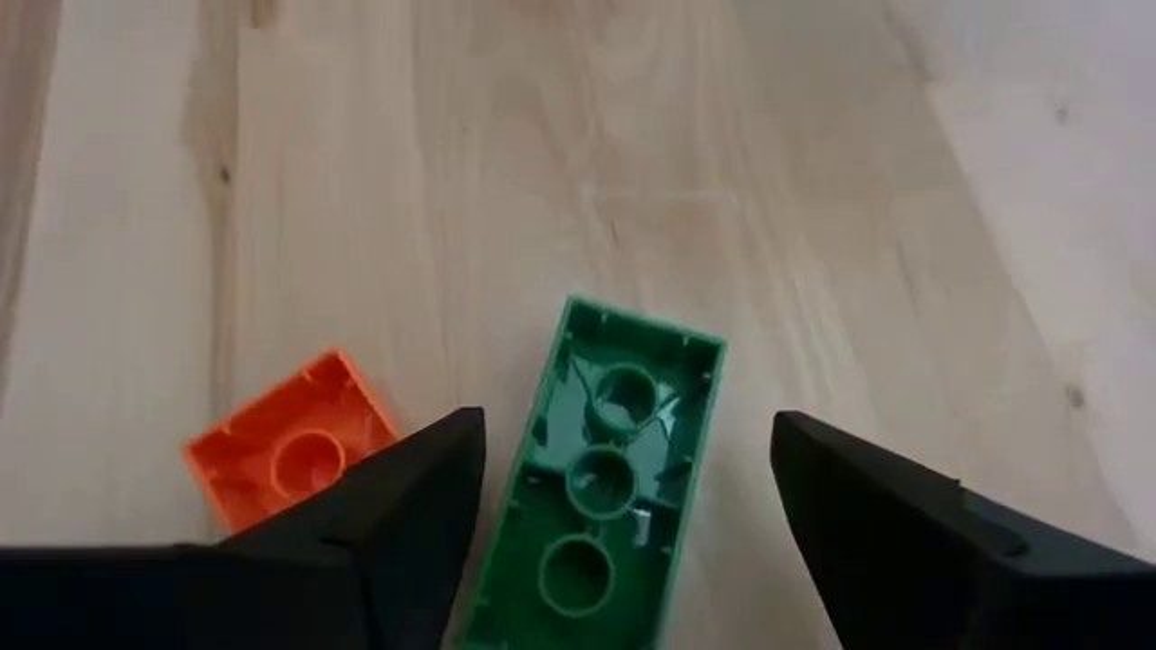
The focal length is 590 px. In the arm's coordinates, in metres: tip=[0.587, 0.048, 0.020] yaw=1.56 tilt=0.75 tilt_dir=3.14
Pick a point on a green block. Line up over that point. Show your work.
Green block: pixel (596, 477)
Where the gripper would land: (635, 427)
Offset right in the image ~ -0.008 m
Offset up in the image ~ -0.009 m
Image right, in the arm's axes = (cos(yaw), sin(yaw)) = (cos(1.56), sin(1.56)) = (0.011, 1.000)
Image up, in the arm's axes = (-sin(yaw), cos(yaw)) = (-1.000, 0.011)
Move = offset right * image right + offset up * image up = -0.008 * (0.011, 1.000) + (-0.009) * (-1.000, 0.011) = (0.009, -0.008) m
Goal = tip + move = (0.587, 0.048) + (0.009, -0.008) = (0.596, 0.040) m
Distance to move = sqrt(0.009**2 + (-0.008)**2) = 0.012 m
Lined up already (within 0.02 m)? 0.012 < 0.02, so yes
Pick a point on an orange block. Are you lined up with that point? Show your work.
Orange block: pixel (291, 443)
Where the gripper would land: (635, 427)
Offset right in the image ~ -0.060 m
Offset up in the image ~ -0.005 m
Image right, in the arm's axes = (cos(yaw), sin(yaw)) = (cos(1.56), sin(1.56)) = (0.011, 1.000)
Image up, in the arm's axes = (-sin(yaw), cos(yaw)) = (-1.000, 0.011)
Move = offset right * image right + offset up * image up = -0.060 * (0.011, 1.000) + (-0.005) * (-1.000, 0.011) = (0.004, -0.060) m
Goal = tip + move = (0.587, 0.048) + (0.004, -0.060) = (0.591, -0.012) m
Distance to move = sqrt(0.004**2 + (-0.060)**2) = 0.060 m
Lined up (within 0.02 m)? 0.060 >= 0.02, so no
